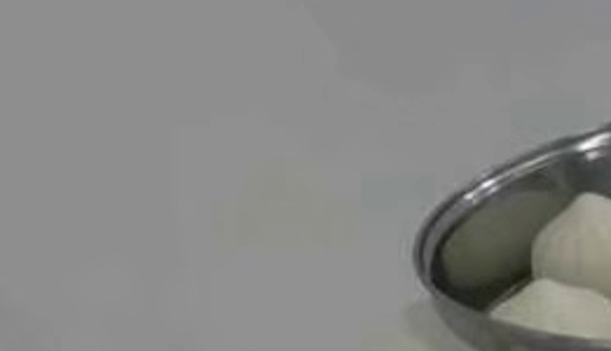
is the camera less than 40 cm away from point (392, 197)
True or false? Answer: false
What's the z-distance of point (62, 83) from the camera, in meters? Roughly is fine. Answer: Point (62, 83) sits about 0.64 m away.
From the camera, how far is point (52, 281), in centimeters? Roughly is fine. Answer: Looks like 67 cm.
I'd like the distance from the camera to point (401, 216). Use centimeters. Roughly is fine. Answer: 69 cm.
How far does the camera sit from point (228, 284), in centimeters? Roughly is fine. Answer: Looks like 68 cm.
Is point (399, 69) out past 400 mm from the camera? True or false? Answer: true
